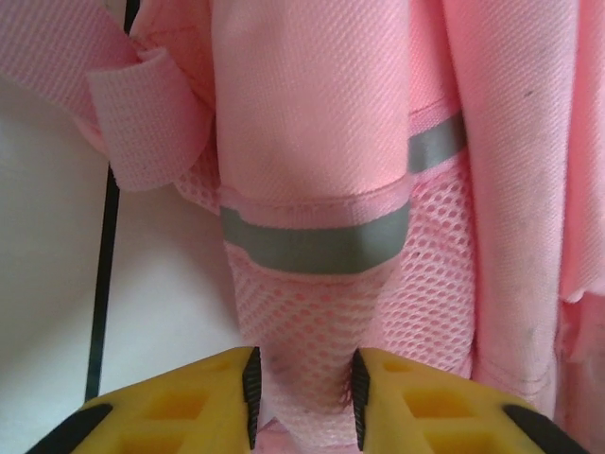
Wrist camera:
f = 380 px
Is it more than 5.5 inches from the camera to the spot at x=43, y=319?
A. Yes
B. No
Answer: B
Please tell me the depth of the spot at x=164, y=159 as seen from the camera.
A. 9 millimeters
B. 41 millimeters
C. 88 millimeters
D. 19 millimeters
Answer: C
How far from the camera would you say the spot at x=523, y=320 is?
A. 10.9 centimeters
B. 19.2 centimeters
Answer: A
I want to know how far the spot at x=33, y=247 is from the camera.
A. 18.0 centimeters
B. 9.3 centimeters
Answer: B
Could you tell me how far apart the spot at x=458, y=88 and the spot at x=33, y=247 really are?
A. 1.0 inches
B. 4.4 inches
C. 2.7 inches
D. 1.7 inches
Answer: B
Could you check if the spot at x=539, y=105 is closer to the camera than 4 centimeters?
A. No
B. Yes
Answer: A
